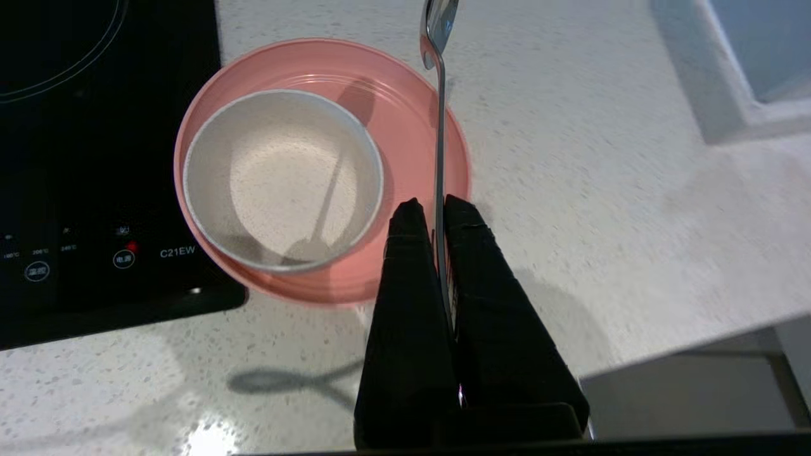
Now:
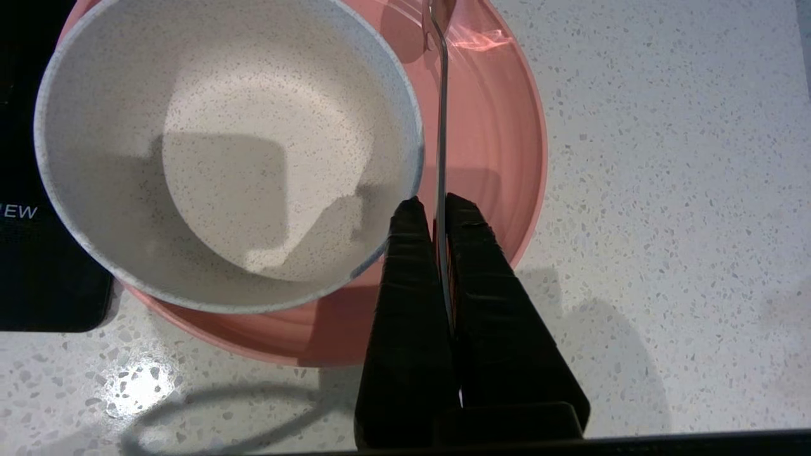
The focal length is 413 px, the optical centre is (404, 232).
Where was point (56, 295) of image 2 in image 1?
[216, 292]
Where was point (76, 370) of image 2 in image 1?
[236, 333]
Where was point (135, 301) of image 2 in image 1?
[256, 288]
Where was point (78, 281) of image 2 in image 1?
[225, 282]
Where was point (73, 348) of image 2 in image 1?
[231, 322]
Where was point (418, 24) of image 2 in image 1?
[375, 83]
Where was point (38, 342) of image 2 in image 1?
[212, 322]
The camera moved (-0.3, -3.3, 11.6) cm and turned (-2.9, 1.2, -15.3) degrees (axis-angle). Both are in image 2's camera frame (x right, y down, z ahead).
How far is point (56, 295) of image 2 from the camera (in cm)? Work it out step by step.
In image 1: (216, 292)
Lens distortion: small
With the camera's turn undone = (216, 292) rotated by (2.9, -1.2, 15.3) degrees = (200, 218)
Parallax in x = 200 - 56 = 144 px
Pixels from centre = 200 - 404 = -204 px
Depth = (focal length * move right - pixels from centre * move ahead) / parallax = (413 * (-0.3) - (-204) * 11.6) / 144 = (-123.9 - (-2366.4)) / 144 = 2242.5 / 144 = 15.6 cm
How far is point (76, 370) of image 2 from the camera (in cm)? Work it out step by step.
In image 1: (236, 333)
Lens distortion: small
With the camera's turn undone = (236, 333) rotated by (2.9, -1.2, 15.3) degrees = (209, 263)
Parallax in x = 209 - 76 = 133 px
Pixels from centre = 209 - 404 = -195 px
Depth = (focal length * move right - pixels from centre * move ahead) / parallax = (413 * (-0.3) - (-195) * 11.6) / 133 = (-123.9 - (-2262)) / 133 = 2138.1 / 133 = 16.1 cm
